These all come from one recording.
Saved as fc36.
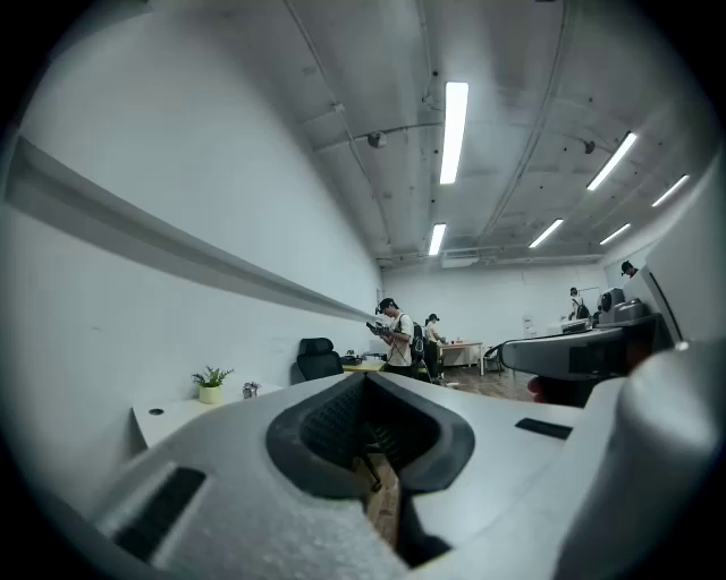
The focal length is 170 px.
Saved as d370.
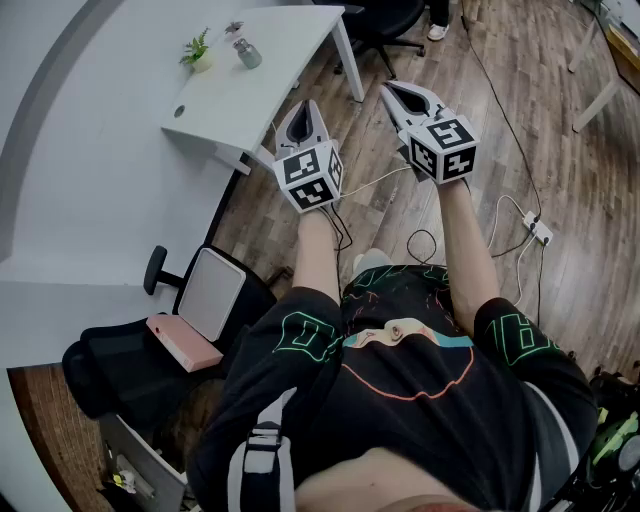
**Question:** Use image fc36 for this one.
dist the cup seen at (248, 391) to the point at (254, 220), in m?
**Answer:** 0.89 m

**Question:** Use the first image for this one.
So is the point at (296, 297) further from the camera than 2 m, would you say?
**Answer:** no

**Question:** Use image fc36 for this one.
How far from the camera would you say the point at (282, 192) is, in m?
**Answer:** 1.12 m

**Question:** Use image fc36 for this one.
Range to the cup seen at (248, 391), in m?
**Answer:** 0.50 m

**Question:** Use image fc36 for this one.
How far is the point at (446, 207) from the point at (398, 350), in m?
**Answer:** 2.59 m

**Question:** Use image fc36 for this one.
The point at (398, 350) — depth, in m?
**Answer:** 1.79 m

